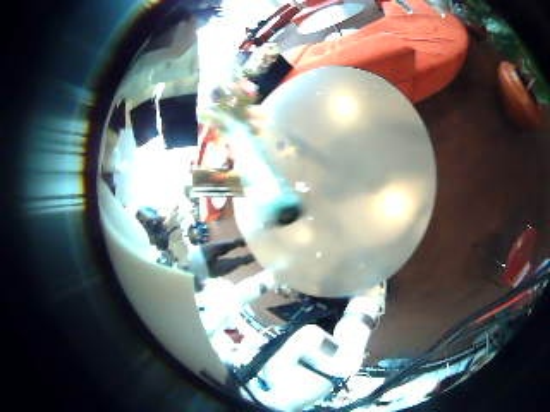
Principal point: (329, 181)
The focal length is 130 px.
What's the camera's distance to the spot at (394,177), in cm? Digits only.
29.3

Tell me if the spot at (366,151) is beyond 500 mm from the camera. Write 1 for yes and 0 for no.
0

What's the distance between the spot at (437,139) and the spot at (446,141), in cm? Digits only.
7.6

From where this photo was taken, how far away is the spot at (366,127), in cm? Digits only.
32.5

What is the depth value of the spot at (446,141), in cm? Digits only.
77.0

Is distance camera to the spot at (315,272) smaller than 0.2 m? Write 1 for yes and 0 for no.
0

